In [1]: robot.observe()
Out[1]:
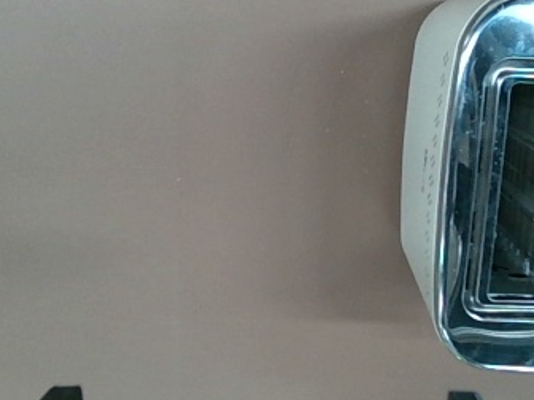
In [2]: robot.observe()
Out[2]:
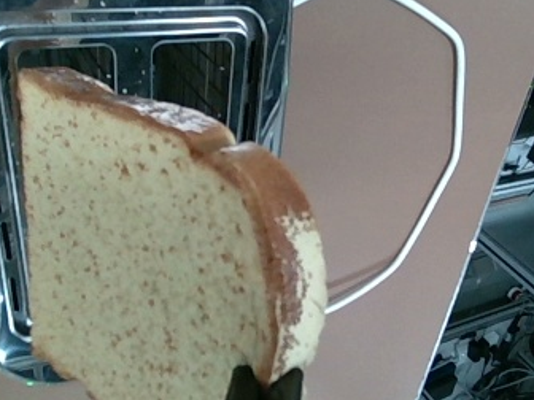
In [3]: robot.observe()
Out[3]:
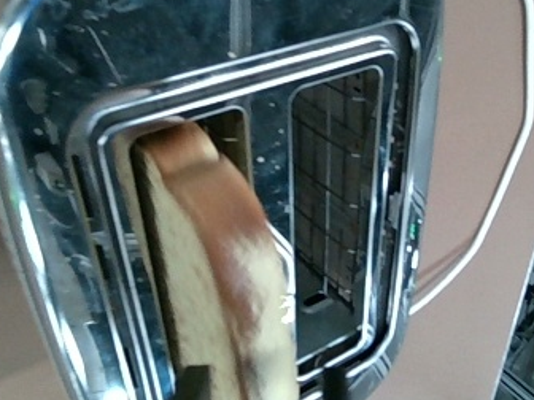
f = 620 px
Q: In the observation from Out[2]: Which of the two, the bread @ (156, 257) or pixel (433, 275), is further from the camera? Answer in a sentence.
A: Pixel (433, 275) is more distant.
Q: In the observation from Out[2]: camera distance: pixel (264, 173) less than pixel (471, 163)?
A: yes
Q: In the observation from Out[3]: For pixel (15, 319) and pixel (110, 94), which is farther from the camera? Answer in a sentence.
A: My answer is pixel (15, 319).
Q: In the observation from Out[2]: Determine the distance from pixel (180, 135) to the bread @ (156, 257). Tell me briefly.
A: Around 3.7 cm, point to point.
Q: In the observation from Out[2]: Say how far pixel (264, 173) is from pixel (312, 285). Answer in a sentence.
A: My estimate is 2.8 cm.
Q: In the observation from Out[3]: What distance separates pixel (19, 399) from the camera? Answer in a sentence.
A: I'd estimate 42.8 cm.
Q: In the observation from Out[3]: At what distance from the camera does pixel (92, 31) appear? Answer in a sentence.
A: It's roughly 14.7 cm from the lens.
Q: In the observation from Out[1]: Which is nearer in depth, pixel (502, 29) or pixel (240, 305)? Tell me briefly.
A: Pixel (502, 29), it seems.
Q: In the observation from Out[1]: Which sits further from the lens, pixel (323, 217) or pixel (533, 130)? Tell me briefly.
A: Pixel (323, 217), by depth.
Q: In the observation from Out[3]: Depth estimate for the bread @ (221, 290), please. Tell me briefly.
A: Maybe 16.1 cm.
